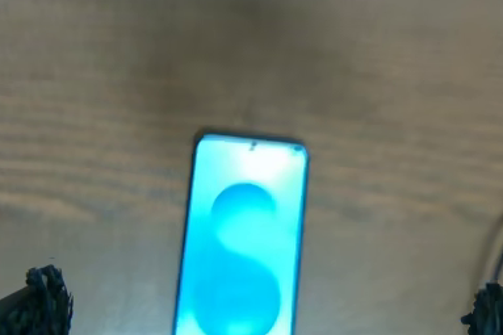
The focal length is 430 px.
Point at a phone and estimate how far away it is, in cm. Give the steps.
Position in the image: (244, 218)
Edge pixels: (182, 261), (298, 272)
Size in the image = sqrt((298 - 182)^2 + (272 - 261)^2) = 117 px
True size ≈ 7.4 cm
Depth = focal length * true size / size in the image = 430 * 7.4 / 117 = 27.2 cm
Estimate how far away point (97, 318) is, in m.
0.260
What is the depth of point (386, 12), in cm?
31.2
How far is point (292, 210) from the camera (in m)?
0.278
